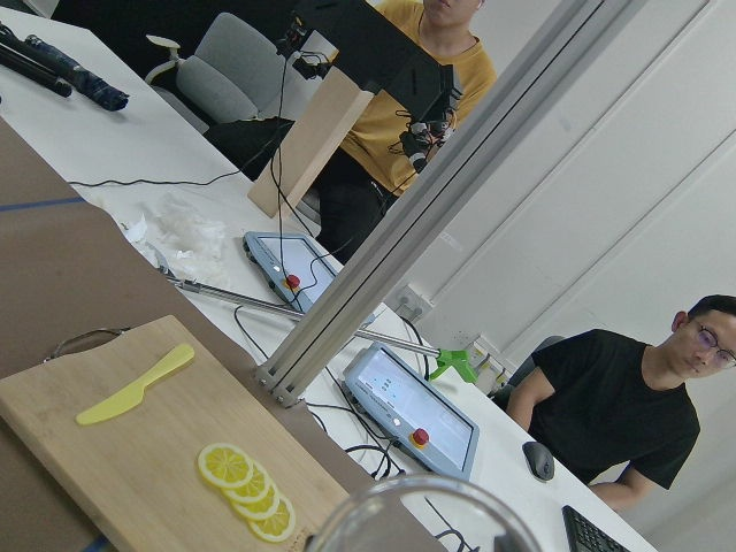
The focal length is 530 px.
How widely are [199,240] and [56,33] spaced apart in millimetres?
828

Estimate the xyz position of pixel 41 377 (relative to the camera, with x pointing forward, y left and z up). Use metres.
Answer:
(0.507, 0.313, -0.099)

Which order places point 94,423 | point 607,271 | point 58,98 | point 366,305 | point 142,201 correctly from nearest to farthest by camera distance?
point 94,423 → point 366,305 → point 142,201 → point 58,98 → point 607,271

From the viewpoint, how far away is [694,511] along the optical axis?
2169 millimetres

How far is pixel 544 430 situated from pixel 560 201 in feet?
3.644

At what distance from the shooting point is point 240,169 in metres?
1.496

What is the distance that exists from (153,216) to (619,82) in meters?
1.953

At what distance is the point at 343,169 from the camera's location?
171.7 centimetres

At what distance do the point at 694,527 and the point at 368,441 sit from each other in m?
1.894

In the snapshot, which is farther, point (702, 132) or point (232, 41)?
point (232, 41)

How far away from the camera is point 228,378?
2.166 feet

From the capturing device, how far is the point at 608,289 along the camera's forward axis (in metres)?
2.377

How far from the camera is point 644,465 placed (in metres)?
1.586

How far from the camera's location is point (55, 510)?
1.462ft

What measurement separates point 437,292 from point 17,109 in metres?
1.953

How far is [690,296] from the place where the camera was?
7.481 feet

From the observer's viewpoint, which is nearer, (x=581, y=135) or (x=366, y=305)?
(x=366, y=305)

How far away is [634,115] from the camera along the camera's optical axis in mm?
2182

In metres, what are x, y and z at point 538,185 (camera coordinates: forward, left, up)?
(2.360, -0.751, 0.393)

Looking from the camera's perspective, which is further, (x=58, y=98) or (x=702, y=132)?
(x=702, y=132)

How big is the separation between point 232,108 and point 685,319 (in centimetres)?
192.0

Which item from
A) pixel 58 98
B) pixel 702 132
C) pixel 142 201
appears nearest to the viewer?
pixel 142 201

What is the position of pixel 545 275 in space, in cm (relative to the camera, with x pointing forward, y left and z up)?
(244.9, -81.1, -0.6)
